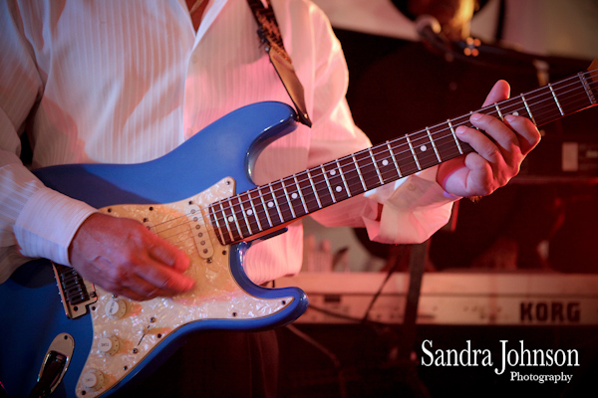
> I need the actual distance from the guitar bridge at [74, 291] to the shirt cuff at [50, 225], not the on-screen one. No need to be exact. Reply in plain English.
About 87 millimeters.
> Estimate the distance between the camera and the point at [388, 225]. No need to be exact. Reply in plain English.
Its depth is about 695 millimeters.
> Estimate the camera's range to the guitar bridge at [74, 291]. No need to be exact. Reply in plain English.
Approximately 605 millimeters.
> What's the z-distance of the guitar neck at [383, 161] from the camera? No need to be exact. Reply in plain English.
Roughly 595 millimeters.
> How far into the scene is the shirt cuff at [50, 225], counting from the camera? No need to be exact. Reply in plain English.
Roughly 574 millimeters from the viewpoint.
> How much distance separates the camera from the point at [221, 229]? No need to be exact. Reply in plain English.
608 millimeters.
